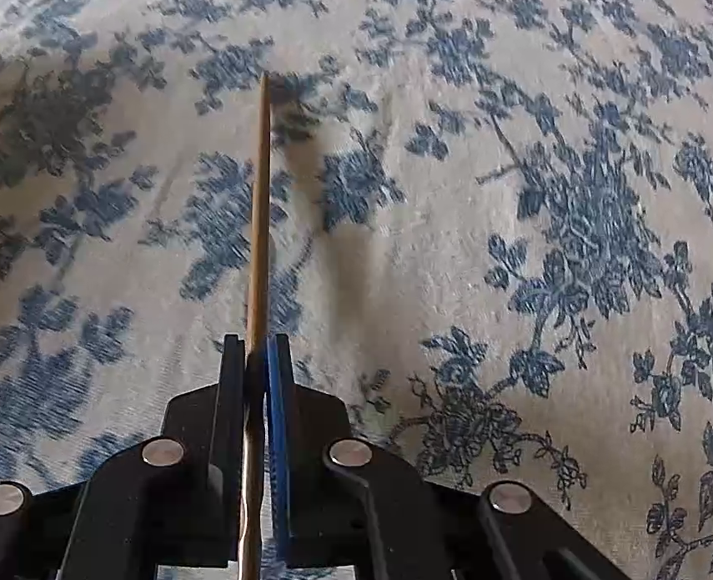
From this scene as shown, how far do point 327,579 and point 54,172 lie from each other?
170 mm

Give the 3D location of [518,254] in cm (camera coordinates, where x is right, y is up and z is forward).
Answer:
(5.5, 1.1, 16.9)

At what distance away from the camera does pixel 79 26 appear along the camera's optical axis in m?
0.224

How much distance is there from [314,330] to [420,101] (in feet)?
0.374

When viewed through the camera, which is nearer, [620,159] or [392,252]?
[392,252]

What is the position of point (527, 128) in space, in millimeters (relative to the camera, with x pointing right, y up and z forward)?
(75, 66, 204)

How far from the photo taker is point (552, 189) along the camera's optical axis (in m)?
0.187

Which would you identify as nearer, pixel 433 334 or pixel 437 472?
pixel 437 472

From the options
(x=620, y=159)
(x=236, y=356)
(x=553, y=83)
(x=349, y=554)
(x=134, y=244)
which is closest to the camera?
(x=349, y=554)

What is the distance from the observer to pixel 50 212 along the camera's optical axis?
0.522 feet

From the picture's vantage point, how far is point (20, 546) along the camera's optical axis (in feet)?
0.183

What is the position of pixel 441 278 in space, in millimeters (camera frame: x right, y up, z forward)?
(27, 3, 162)

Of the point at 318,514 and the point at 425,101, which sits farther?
the point at 425,101

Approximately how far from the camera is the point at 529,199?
0.182 meters

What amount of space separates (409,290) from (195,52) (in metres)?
0.153

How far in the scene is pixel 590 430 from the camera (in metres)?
0.139

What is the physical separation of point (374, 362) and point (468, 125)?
11.0 centimetres

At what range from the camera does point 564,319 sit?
157 mm

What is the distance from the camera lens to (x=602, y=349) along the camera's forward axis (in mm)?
153

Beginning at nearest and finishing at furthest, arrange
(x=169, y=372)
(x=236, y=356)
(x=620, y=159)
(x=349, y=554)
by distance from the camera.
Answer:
(x=349, y=554) → (x=236, y=356) → (x=169, y=372) → (x=620, y=159)

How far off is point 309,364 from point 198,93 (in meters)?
0.129

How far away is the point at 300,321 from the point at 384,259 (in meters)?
0.034

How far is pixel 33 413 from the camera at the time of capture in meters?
0.123
